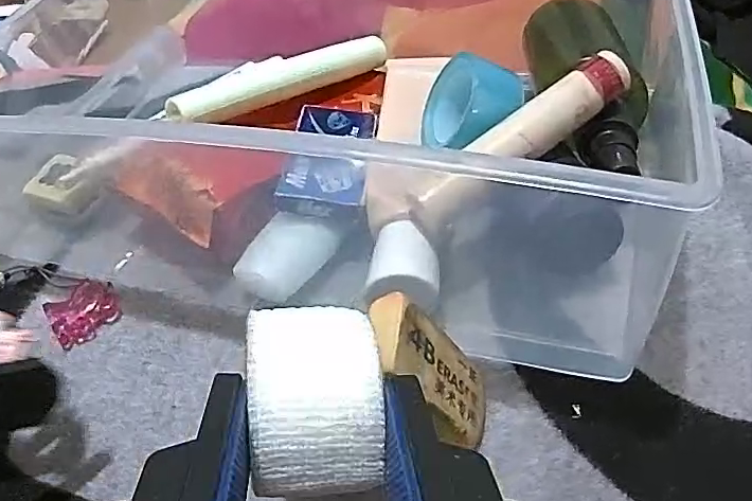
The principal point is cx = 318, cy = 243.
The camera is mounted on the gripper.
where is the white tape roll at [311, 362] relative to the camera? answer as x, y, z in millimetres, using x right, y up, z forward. (1, -22, 115)
